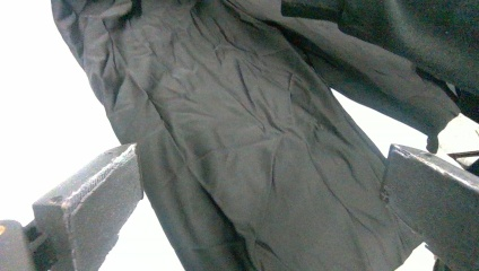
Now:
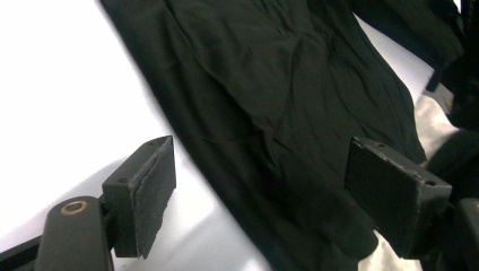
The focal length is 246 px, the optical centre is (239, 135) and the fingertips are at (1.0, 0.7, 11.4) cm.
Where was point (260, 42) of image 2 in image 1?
[245, 144]
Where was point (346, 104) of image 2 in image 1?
[331, 191]
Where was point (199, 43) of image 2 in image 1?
[192, 154]
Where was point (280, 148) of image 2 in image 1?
[261, 249]
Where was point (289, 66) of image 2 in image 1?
[272, 165]
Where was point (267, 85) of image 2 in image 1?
[251, 189]
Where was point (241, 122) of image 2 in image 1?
[226, 228]
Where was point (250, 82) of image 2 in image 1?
[235, 189]
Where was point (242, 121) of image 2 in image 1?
[227, 227]
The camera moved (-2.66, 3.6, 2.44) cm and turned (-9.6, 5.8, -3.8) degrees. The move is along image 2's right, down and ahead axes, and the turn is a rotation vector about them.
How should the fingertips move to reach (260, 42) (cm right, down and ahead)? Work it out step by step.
Match in image 1: (245, 144)
Lens distortion: small
With the camera's turn undone = (245, 144) rotated by (9.6, -5.8, 3.8) degrees = (221, 102)
Shift in y = 102 − 42 = 60 px
Pixels from centre = 102 − 135 = -33 px
Depth = (focal length × move down − pixels from centre × move ahead) / shift = (246 × 3.6 − (-33) × 2.44) / 60 = (885.6 − (-80.52)) / 60 = 966.12 / 60 = 16.1 cm
Right of the camera = (x − centre x) × depth / focal length = (260 − 239) × 16.1 / 246 = 1.4 cm
Down from the camera = (y − centre y) × depth / focal length = (42 − 135) × 16.1 / 246 = -6.1 cm
Offset = (right, down, depth) − fingertips = (1.4, -6.1, 16.1) − (1.0, 0.7, 11.4) = (0.4, -6.8, 4.7) cm
Would the fingertips close on that exact spot? no
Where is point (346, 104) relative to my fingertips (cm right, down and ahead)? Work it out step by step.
Match in image 1: (331, 191)
Lens distortion: small
With the camera's turn undone = (331, 191) rotated by (9.6, -5.8, 3.8) degrees = (299, 153)
Shift in y = 153 − 104 = 49 px
Pixels from centre = 153 − 135 = 18 px
Depth = (focal length × move down − pixels from centre × move ahead) / shift = (246 × 3.6 − 18 × 2.44) / 49 = (885.6 − 43.92) / 49 = 841.68 / 49 = 17.2 cm
Right of the camera = (x − centre x) × depth / focal length = (346 − 239) × 17.2 / 246 = 7.5 cm
Down from the camera = (y − centre y) × depth / focal length = (104 − 135) × 17.2 / 246 = -2.2 cm
Offset = (right, down, depth) − fingertips = (7.5, -2.2, 17.2) − (1.0, 0.7, 11.4) = (6.5, -2.9, 5.8) cm
Would the fingertips close on that exact spot? no
